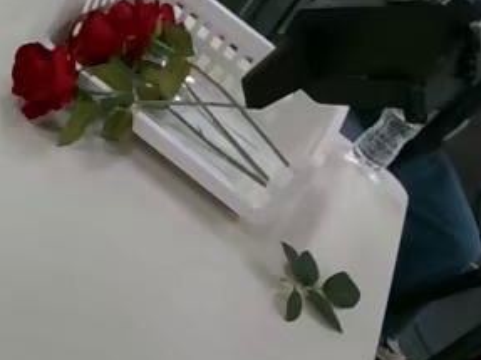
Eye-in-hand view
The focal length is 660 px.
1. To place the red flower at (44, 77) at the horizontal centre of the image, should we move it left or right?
right
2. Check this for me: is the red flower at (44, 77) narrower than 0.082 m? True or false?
true
